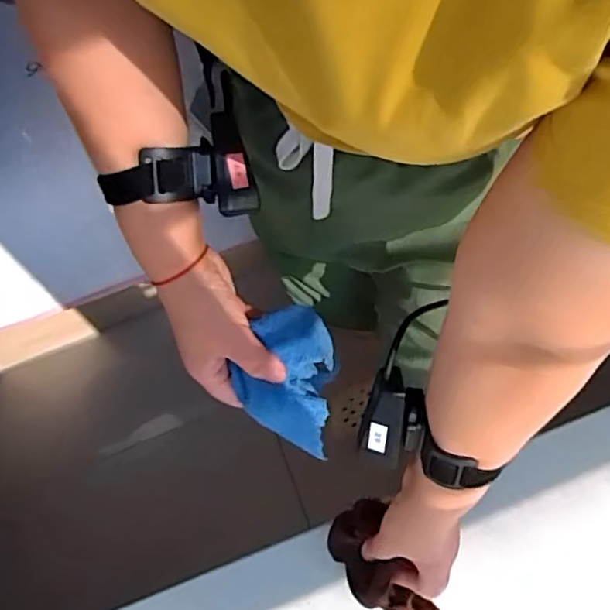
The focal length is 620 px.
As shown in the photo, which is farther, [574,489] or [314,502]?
[314,502]

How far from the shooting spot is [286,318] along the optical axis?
0.478m

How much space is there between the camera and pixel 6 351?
50.72 inches

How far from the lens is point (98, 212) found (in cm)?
96.6

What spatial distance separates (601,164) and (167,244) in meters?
0.281

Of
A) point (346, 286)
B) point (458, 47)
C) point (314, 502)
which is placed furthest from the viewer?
point (314, 502)

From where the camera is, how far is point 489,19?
0.175 meters

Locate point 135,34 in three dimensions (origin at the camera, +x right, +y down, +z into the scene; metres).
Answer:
(-0.102, -0.162, 0.371)

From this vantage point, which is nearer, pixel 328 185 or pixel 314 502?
pixel 328 185

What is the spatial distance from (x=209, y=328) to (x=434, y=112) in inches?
10.87

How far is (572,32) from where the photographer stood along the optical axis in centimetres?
15.3

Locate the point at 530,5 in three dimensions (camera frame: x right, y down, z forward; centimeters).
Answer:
(5.8, -7.7, 15.9)

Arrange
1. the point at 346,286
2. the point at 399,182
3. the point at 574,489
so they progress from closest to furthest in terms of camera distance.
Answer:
the point at 399,182 < the point at 574,489 < the point at 346,286

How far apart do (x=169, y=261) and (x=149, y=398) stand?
107.9cm

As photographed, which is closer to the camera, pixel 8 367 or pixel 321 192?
pixel 321 192

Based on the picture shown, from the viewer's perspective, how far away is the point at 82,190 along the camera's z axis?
95.1 cm

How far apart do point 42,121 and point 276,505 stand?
0.749 meters

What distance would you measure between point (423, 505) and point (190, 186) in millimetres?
286

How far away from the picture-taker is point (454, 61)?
193 millimetres

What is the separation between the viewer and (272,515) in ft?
3.656

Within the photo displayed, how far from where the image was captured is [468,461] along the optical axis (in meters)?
0.408

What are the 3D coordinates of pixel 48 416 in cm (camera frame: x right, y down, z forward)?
(-58.1, 25.3, 140.3)

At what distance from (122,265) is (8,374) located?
21.76 inches
